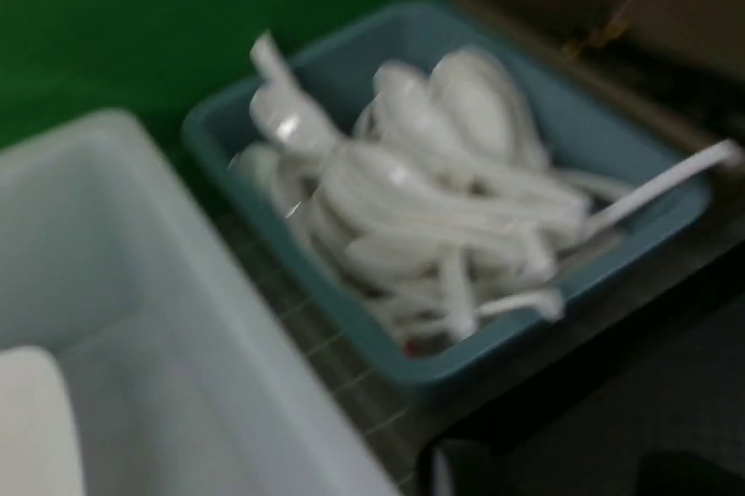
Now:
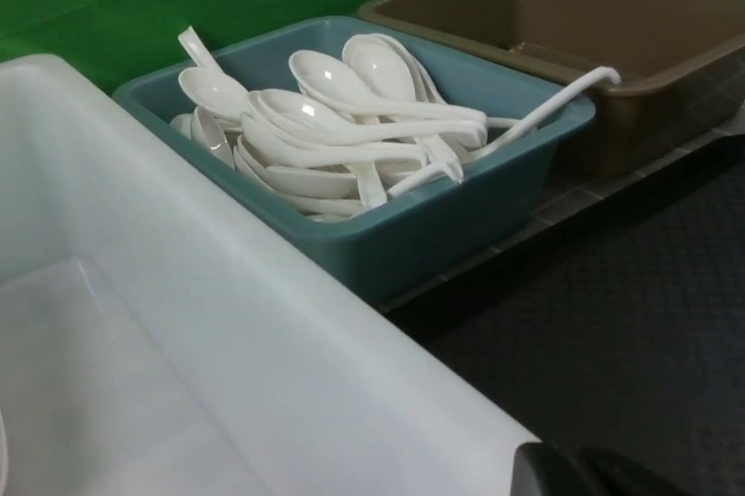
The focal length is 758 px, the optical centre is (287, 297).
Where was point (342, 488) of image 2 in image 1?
out of view
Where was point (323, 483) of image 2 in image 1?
out of view
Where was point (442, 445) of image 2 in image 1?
out of view
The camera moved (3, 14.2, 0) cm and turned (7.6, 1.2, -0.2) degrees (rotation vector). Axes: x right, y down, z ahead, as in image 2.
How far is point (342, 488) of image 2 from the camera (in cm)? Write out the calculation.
In image 1: out of view, so can't triangulate
Depth by eye ≈ 29.6 cm
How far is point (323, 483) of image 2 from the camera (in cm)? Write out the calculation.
In image 1: out of view, so can't triangulate
Depth by eye ≈ 31.2 cm
